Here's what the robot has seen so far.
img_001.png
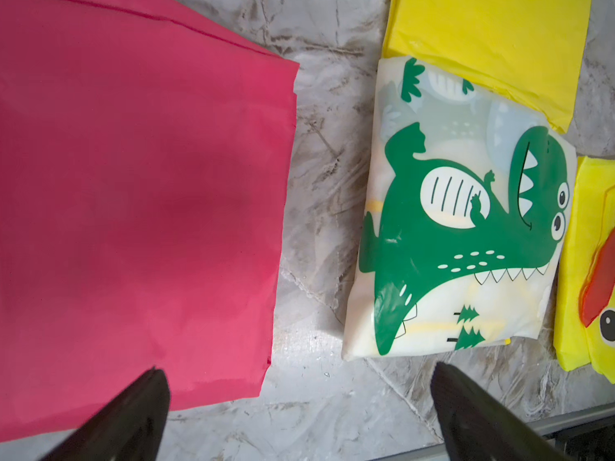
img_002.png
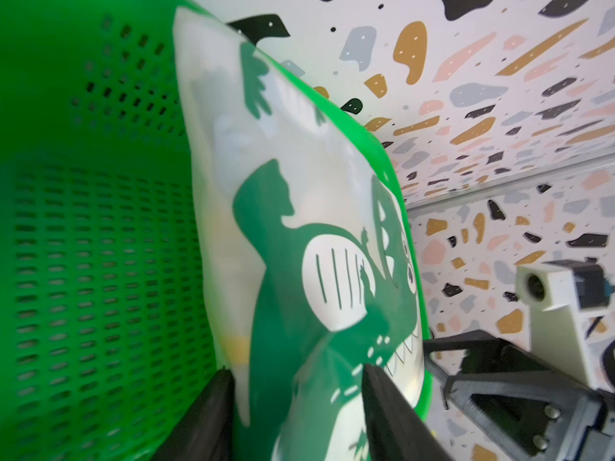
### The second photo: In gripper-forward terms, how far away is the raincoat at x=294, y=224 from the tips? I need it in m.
0.015 m

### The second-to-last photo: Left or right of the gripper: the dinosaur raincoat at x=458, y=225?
right

